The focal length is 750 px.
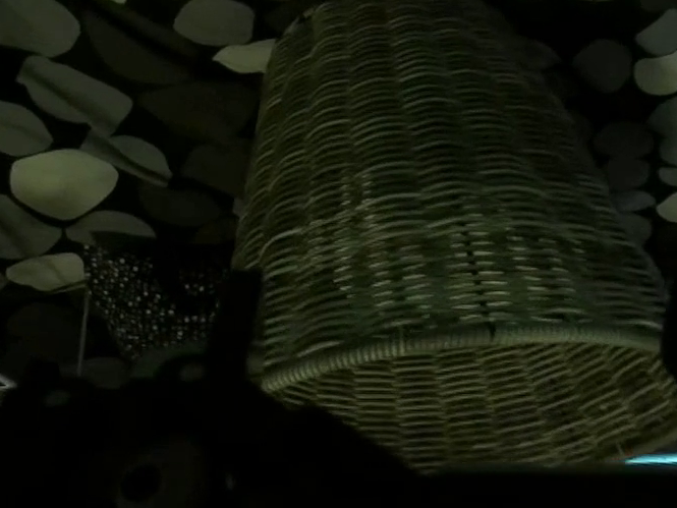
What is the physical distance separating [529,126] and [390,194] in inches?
3.90

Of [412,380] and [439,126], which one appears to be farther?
[412,380]

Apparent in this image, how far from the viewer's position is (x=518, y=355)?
0.562 metres

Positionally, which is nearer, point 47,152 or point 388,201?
point 388,201

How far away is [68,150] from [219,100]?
138 millimetres

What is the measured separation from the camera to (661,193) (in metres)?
0.639

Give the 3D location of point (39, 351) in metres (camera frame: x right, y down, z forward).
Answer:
(-0.365, 0.119, 0.908)

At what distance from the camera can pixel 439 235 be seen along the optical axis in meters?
0.347

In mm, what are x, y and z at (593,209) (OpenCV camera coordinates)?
(130, -23, 384)

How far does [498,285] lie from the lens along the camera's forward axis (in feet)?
1.070

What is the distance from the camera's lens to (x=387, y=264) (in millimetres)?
341

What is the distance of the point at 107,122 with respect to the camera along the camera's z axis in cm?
56.4

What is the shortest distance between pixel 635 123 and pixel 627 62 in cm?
6.6

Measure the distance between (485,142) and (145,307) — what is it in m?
0.383

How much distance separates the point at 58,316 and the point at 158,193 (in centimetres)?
30.6

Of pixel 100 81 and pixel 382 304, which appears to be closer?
pixel 382 304

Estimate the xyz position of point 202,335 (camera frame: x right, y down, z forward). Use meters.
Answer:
(-0.122, 0.072, 0.668)

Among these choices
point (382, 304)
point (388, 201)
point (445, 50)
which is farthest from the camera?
point (445, 50)

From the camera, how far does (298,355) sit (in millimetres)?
326

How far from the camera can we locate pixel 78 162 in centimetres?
60.1

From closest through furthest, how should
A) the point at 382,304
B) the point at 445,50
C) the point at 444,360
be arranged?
the point at 382,304 → the point at 445,50 → the point at 444,360

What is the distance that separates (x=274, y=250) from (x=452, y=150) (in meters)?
0.105

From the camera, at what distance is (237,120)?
0.565 m
